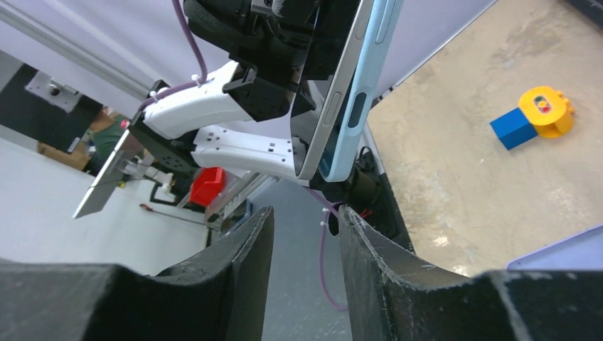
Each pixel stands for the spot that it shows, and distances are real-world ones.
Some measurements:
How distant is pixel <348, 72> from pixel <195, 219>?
328.0 cm
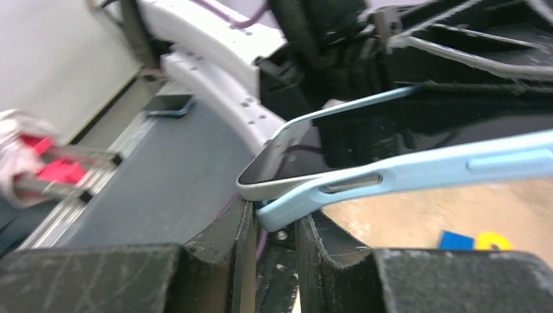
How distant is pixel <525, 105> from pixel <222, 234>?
10.1 cm
